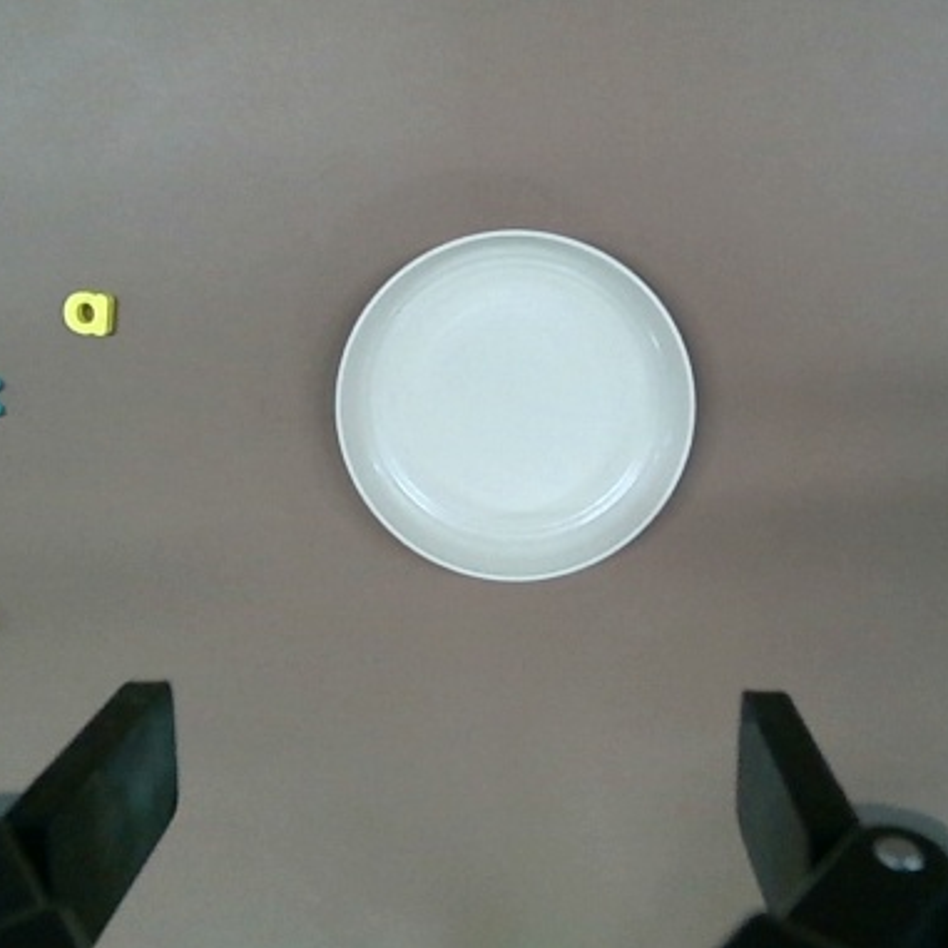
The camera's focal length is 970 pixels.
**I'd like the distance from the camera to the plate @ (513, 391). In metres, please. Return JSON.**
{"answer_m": 0.552}

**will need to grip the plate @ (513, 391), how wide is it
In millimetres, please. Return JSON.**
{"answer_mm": 199}

